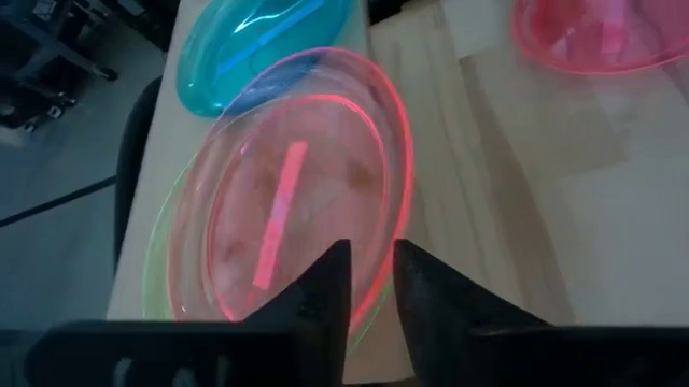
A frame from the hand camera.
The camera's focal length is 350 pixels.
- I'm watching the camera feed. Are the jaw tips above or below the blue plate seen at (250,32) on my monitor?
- below
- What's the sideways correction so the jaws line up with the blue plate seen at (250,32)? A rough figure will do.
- left: 9 centimetres
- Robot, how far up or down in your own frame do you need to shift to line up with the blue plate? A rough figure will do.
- up: 8 centimetres
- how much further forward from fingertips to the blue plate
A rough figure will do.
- 20 centimetres
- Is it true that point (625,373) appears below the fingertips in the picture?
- yes
